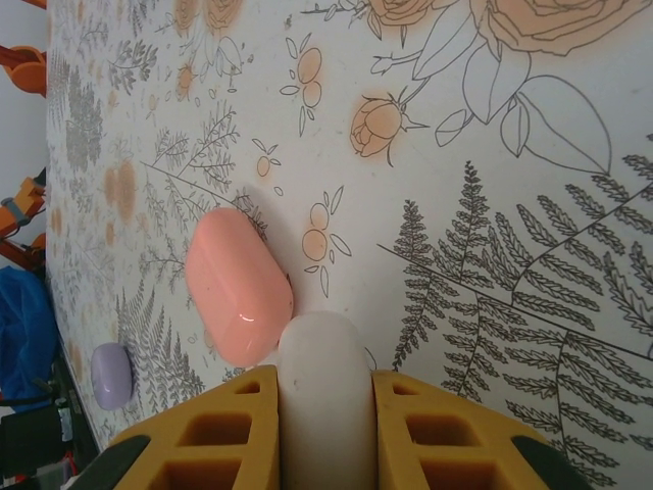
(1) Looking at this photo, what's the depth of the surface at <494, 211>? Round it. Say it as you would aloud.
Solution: nine centimetres
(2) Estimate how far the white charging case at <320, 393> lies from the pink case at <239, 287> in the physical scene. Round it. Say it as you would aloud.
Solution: seven centimetres
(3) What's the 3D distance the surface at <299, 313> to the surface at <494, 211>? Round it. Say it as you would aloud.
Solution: eight centimetres
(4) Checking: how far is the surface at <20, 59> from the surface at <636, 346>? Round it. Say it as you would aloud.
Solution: seventy-five centimetres
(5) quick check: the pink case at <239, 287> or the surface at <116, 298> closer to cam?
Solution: the pink case at <239, 287>
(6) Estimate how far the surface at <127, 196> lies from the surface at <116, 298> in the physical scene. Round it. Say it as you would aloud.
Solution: nine centimetres
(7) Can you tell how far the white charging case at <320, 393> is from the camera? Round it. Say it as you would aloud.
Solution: eight centimetres
